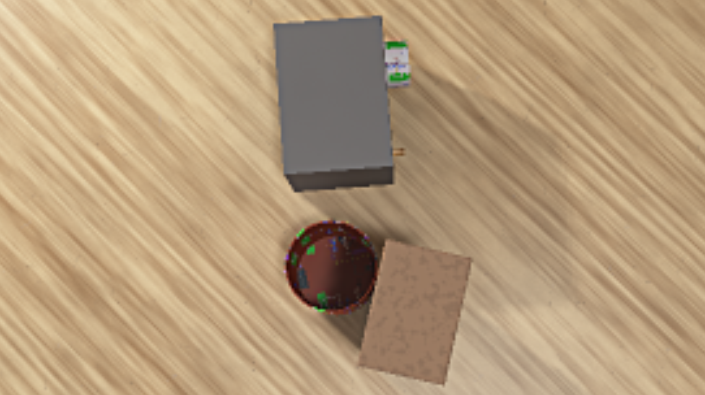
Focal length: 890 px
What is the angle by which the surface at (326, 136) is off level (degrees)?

~0 deg

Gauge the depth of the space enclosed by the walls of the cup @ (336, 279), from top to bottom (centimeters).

~5.9cm

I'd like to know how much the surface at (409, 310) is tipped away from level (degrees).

~0 deg

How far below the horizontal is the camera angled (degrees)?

~79 deg

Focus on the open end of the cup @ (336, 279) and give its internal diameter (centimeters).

~5.7cm

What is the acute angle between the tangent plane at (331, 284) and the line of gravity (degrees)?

~90 deg

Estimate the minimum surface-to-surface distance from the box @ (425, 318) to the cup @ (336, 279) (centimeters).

~0.6cm

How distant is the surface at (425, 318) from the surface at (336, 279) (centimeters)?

~20.9cm

